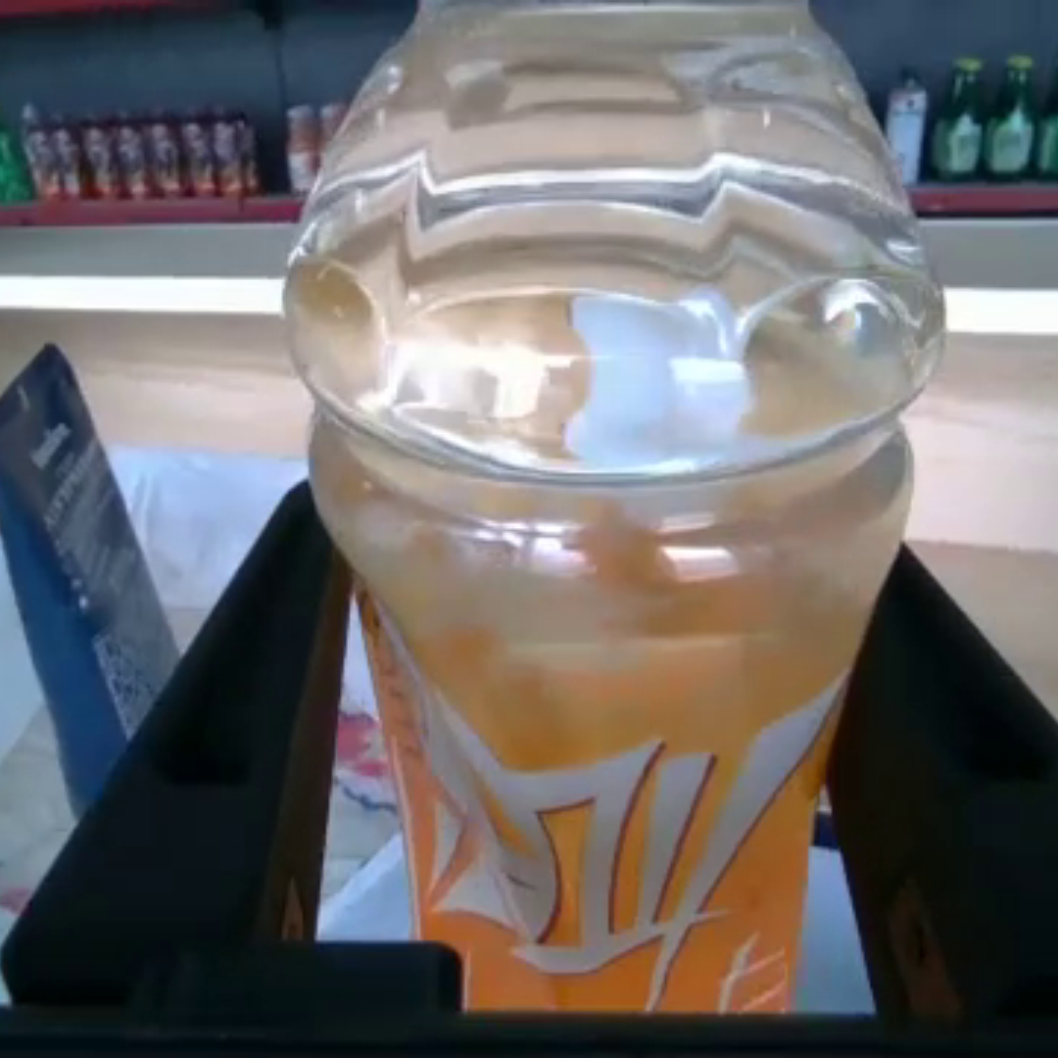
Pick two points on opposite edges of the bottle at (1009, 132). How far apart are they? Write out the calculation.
Real size ≈ 18.3 cm
Edge pixels: (1009, 60), (1009, 177)
Apparent size = 177 - 60 = 117 px
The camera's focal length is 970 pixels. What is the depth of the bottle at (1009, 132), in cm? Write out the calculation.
Depth = focal length × real size / apparent size = 970 × 18.3 / 117 = 151.7 cm
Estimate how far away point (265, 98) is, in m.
1.877
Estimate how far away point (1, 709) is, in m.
0.375
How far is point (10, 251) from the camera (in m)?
0.563
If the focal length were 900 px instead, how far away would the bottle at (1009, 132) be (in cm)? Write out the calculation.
Depth = focal length × real size / apparent size = 900 × 18.3 / 117 = 140.8 cm
